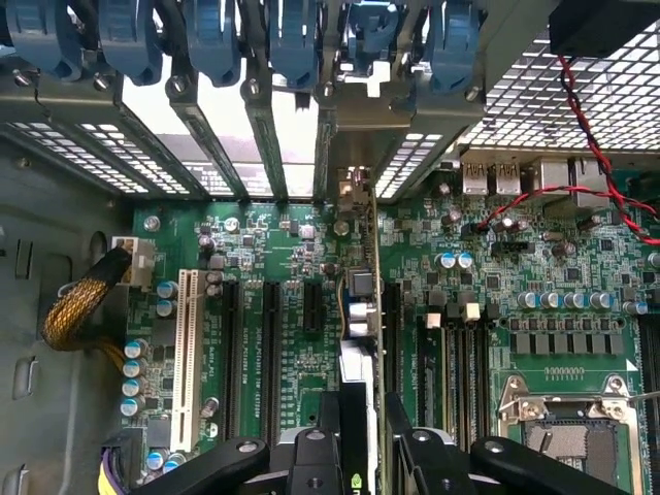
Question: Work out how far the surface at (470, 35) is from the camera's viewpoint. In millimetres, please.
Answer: approx. 99mm

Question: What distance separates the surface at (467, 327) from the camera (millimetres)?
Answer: approx. 211mm

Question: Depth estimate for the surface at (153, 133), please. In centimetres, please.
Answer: approx. 13.3cm

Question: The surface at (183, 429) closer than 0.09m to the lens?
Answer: no

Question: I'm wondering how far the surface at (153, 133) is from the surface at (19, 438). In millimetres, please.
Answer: approx. 118mm

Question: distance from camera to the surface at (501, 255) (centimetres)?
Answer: approx. 22.2cm

